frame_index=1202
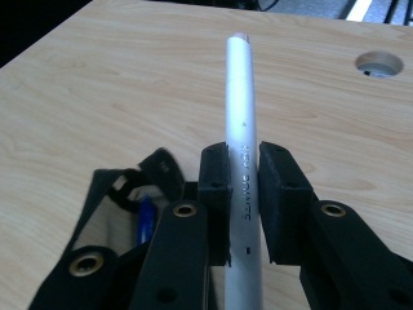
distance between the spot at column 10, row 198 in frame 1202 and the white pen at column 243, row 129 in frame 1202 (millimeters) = 305
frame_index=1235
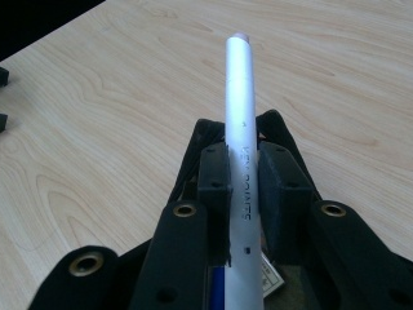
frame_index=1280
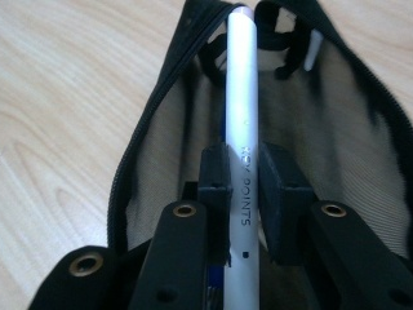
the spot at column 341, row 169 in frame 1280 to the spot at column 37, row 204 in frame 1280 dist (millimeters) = 180
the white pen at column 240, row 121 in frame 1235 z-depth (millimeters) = 104
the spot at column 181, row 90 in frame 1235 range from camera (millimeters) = 323
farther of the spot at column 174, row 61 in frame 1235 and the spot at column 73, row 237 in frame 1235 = spot at column 174, row 61 in frame 1235
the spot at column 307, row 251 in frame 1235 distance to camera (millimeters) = 74
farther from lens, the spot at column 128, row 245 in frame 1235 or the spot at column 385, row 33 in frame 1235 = spot at column 385, row 33 in frame 1235
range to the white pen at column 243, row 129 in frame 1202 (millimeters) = 102
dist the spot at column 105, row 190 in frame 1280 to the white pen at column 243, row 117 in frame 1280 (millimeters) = 106
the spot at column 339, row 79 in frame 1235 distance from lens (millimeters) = 290
